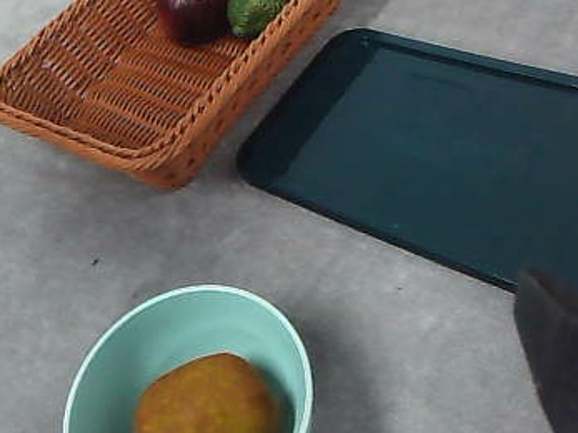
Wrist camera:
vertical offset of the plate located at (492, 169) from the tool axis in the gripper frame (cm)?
12.4 down

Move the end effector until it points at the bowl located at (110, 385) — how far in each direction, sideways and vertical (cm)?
6.4 to the left and 19.0 down

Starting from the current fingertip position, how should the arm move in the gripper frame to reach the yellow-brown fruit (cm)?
1.3 to the left, 18.4 down and 16.7 forward

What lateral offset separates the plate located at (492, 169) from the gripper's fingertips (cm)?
15.4 to the right

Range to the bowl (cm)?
37.5

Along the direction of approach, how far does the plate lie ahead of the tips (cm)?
30.9

